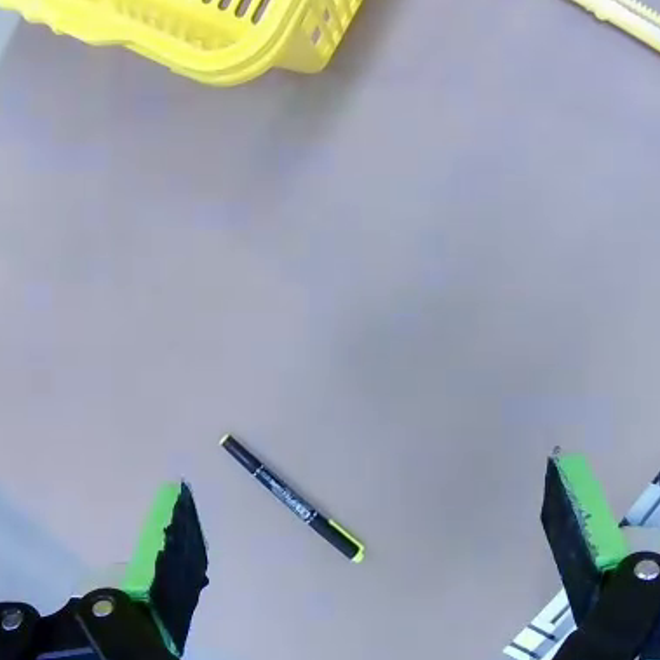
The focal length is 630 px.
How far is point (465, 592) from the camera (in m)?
0.43
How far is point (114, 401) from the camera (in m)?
0.47
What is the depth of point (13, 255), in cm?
46.8
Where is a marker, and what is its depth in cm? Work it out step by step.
Pixel: (340, 538)
Edge pixels: (221, 441), (362, 557)
Size in pixels = √((362 - 221)² + (557 - 441)²) = 183 px
Actual size ≈ 13.4 cm
Distance = focal length · actual size / size in pixels = 630 · 13.4 / 183 = 46.1 cm
